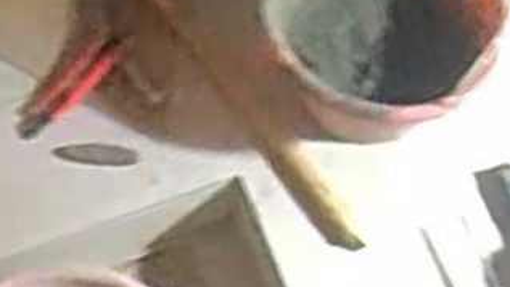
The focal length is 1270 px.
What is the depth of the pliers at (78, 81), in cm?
140.9
